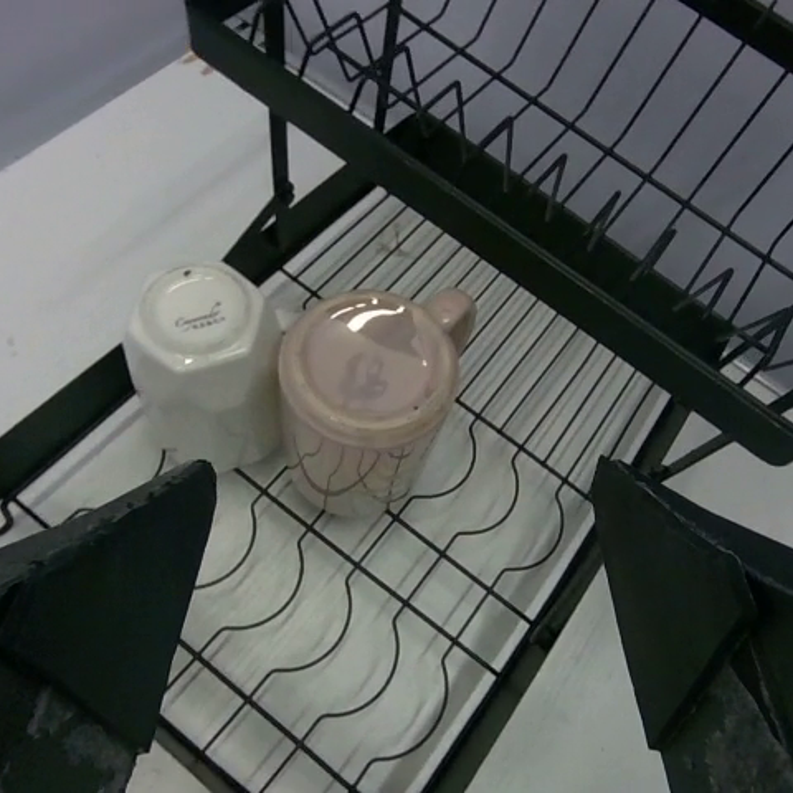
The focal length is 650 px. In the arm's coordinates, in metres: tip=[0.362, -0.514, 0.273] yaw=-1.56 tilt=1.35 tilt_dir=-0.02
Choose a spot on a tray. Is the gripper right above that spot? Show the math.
Tray: at (347, 645)
Going straight down, the gripper lands at: (343, 655)
Error right in the picture ≈ 0.002 m
Error up in the picture ≈ 0.006 m
Picture right, in the arm's axes = (cos(yaw), sin(yaw)) = (cos(-1.56), sin(-1.56)) = (0.011, -1.000)
Picture up, in the arm's axes = (-sin(yaw), cos(yaw)) = (1.000, 0.011)
Move = error right × picture right + error up × picture up = 0.002 × (0.011, -1.000) + 0.006 × (1.000, 0.011) = (0.006, -0.002) m
Target = tip + move = (0.362, -0.514) + (0.006, -0.002) = (0.368, -0.516) m
Length of the move = √(0.006² + (-0.002)²) = 0.006 m
Lined up (within 0.02 m)? 0.006 < 0.02, so yes
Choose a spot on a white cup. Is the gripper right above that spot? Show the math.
White cup: at (200, 347)
Going straight down, the gripper lands at: (343, 655)
Error right in the picture ≈ -0.078 m
Error up in the picture ≈ 0.112 m
Picture right, in the arm's axes = (cos(yaw), sin(yaw)) = (cos(-1.56), sin(-1.56)) = (0.011, -1.000)
Picture up, in the arm's axes = (-sin(yaw), cos(yaw)) = (1.000, 0.011)
Move = error right × picture right + error up × picture up = -0.078 × (0.011, -1.000) + 0.112 × (1.000, 0.011) = (0.111, 0.079) m
Target = tip + move = (0.362, -0.514) + (0.111, 0.079) = (0.473, -0.435) m
Length of the move = √(0.111² + 0.079²) = 0.136 m
Lined up (within 0.02 m)? 0.136 ≥ 0.02, so no
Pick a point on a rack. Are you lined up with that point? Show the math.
Rack: at (704, 182)
Going straight down, the gripper lands at: (343, 655)
Error right in the picture ≈ 0.218 m
Error up in the picture ≈ 0.292 m
Picture right, in the arm's axes = (cos(yaw), sin(yaw)) = (cos(-1.56), sin(-1.56)) = (0.011, -1.000)
Picture up, in the arm's axes = (-sin(yaw), cos(yaw)) = (1.000, 0.011)
Move = error right × picture right + error up × picture up = 0.218 × (0.011, -1.000) + 0.292 × (1.000, 0.011) = (0.294, -0.215) m
Target = tip + move = (0.362, -0.514) + (0.294, -0.215) = (0.656, -0.729) m
Length of the move = √(0.294² + (-0.215)²) = 0.364 m
Lined up (within 0.02 m)? 0.364 ≥ 0.02, so no
